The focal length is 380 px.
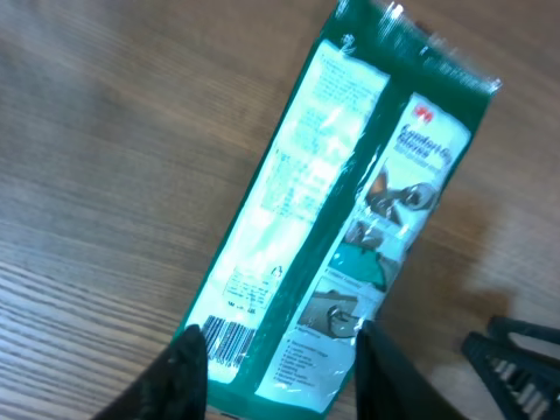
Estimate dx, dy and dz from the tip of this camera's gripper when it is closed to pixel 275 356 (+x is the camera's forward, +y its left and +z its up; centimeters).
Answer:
(17.1, 0.3, -6.9)

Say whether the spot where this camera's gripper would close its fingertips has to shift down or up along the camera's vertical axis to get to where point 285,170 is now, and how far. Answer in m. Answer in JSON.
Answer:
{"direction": "up", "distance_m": 0.060}

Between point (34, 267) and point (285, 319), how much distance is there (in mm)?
167

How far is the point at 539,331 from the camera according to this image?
0.949ft

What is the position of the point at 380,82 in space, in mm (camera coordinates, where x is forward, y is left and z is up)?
(259, -69, 88)

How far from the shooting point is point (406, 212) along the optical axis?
0.270 m

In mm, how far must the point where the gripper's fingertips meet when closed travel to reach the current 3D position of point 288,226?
165

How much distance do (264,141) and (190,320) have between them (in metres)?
0.129

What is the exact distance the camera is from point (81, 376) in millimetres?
257

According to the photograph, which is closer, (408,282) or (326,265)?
(326,265)

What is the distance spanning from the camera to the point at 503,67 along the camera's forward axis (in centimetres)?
28.4

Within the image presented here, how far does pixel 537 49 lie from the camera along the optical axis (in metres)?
0.288

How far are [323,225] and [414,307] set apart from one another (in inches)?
4.26

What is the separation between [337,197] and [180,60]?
0.448 ft

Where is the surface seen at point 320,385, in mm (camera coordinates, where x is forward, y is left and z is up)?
(278, -30, -130)

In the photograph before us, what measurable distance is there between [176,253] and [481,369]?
22.4 cm

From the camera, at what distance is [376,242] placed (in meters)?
0.268

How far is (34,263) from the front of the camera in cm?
24.1

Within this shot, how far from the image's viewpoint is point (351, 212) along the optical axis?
0.862ft

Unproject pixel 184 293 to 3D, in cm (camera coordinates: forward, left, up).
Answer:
(26.2, 6.6, -5.8)

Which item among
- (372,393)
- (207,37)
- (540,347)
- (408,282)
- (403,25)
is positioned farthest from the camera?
(540,347)

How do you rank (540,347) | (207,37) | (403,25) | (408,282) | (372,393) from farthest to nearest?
(540,347), (408,282), (403,25), (207,37), (372,393)

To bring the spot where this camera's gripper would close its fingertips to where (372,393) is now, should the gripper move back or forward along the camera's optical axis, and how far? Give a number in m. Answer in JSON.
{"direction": "back", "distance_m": 0.017}

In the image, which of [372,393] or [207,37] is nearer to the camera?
[372,393]

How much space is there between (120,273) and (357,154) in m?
0.179

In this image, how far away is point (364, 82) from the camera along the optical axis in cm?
25.8

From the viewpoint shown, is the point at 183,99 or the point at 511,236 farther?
the point at 511,236
